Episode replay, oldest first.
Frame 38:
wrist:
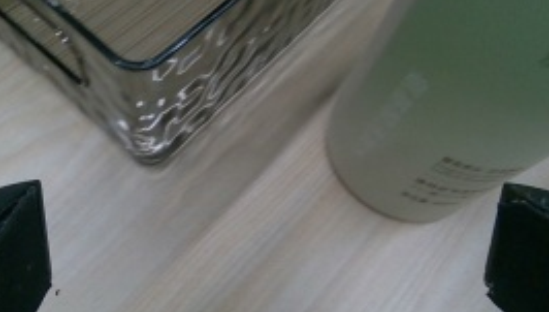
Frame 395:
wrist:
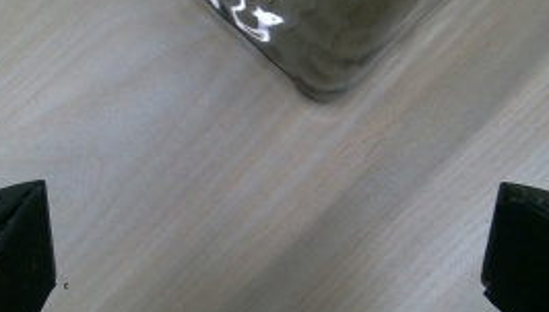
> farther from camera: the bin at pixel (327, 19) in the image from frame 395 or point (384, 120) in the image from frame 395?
I think point (384, 120) in the image from frame 395.
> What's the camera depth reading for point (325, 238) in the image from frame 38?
8.2 inches.
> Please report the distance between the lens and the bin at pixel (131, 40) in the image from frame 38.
Roughly 9.3 inches.
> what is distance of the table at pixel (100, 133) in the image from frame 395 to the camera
Estimated at 5.6 inches.
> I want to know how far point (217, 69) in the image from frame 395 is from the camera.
Approximately 5.9 inches.
